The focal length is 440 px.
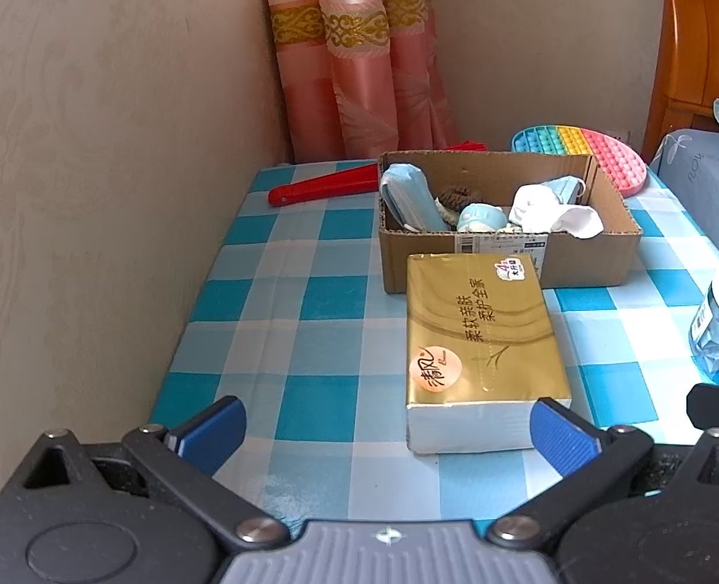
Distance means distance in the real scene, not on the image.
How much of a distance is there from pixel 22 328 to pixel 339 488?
0.702 ft

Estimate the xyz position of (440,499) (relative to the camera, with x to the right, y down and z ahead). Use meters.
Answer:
(0.048, 0.127, 0.244)

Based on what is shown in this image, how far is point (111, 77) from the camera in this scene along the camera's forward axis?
0.837ft

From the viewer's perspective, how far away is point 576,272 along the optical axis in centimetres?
34.7

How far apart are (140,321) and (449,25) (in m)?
1.07

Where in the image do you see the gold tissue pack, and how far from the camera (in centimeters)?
(481, 343), 25.3 centimeters

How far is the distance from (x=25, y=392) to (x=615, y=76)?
1420 mm

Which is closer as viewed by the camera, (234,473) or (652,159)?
(234,473)

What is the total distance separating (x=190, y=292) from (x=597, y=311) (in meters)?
0.37

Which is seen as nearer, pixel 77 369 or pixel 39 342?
pixel 39 342

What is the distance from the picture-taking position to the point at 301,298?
39.2 centimetres

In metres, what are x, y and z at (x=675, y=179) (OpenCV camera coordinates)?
(0.806, -0.295, 0.884)

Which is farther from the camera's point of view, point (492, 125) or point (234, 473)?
point (492, 125)

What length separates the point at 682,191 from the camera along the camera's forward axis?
857 millimetres

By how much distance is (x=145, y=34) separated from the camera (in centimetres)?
28.8

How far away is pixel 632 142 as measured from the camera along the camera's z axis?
114.1 centimetres

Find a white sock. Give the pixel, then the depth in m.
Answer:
[558, 211], 0.321 m

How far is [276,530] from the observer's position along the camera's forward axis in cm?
6.2

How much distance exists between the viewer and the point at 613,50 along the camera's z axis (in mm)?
954

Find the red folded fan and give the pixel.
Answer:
(323, 187)
